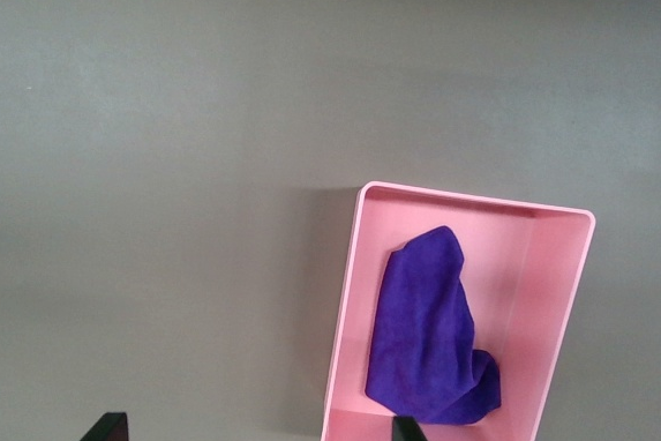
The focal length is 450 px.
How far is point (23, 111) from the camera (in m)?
0.53
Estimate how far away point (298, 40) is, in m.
0.51
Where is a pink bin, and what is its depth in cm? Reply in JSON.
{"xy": [524, 248], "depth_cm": 55.1}
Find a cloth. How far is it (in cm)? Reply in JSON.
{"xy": [428, 375], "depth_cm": 56.4}
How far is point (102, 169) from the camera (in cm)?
54.4
